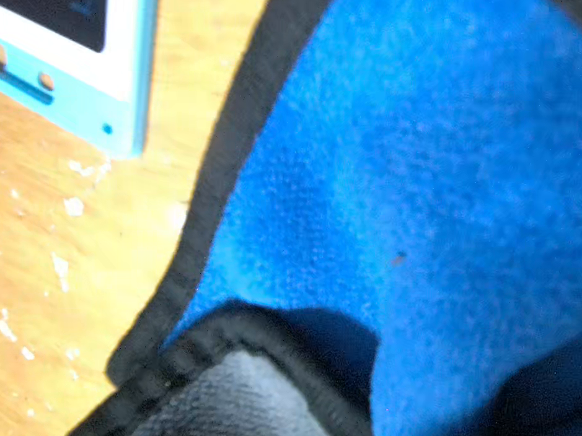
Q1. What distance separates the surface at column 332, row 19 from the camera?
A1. 7.3 cm

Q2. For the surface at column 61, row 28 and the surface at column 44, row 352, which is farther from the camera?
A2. the surface at column 44, row 352

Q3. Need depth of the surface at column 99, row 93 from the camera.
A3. 13.8 cm

